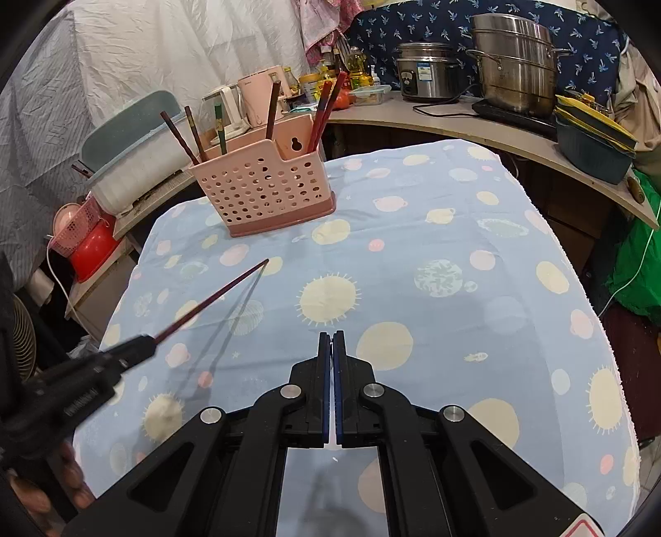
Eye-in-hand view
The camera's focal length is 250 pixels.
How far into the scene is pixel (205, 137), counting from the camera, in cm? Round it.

About 86 cm.

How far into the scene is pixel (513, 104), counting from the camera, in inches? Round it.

Pixel (513, 104) sits about 18 in away.

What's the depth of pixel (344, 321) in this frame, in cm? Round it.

25 cm, roughly.

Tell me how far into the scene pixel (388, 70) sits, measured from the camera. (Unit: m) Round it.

It's roughly 1.04 m from the lens.

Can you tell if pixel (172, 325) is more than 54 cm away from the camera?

no

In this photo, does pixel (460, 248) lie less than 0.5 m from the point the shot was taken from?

yes

